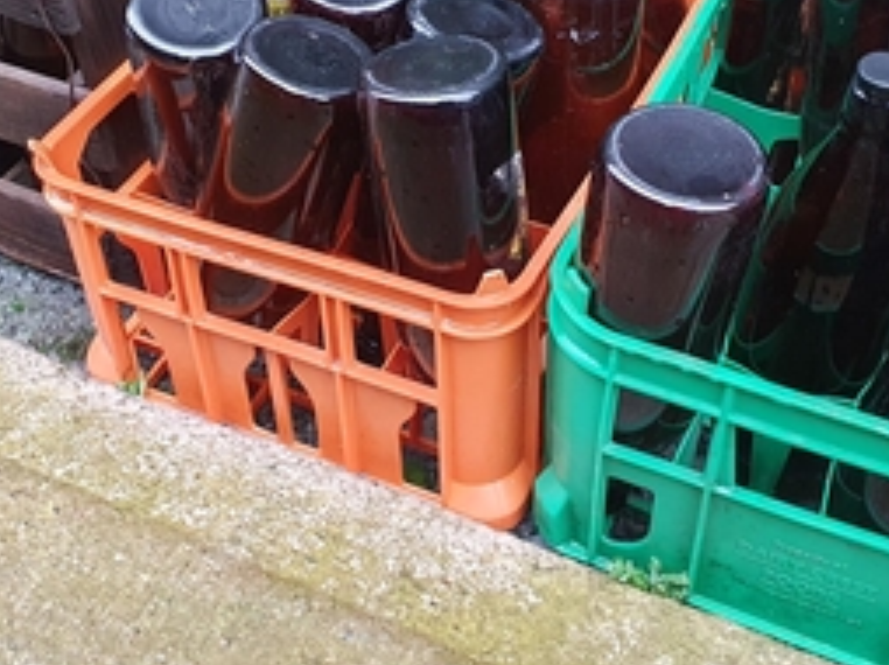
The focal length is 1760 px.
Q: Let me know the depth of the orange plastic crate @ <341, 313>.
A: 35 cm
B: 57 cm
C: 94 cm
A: C
